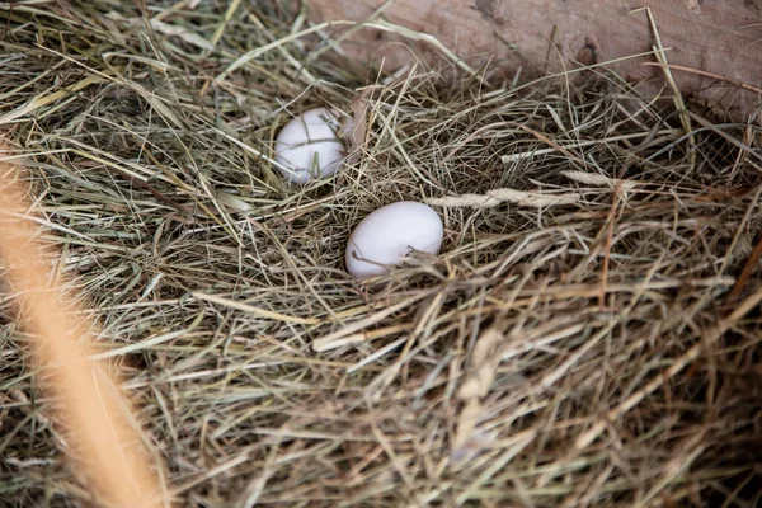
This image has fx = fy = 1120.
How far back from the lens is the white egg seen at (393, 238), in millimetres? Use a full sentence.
From where the picture was taken, the white egg seen at (393, 238) is about 594 millimetres away.
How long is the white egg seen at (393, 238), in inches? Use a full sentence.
At full length, the white egg seen at (393, 238) measures close to 2.2 inches.
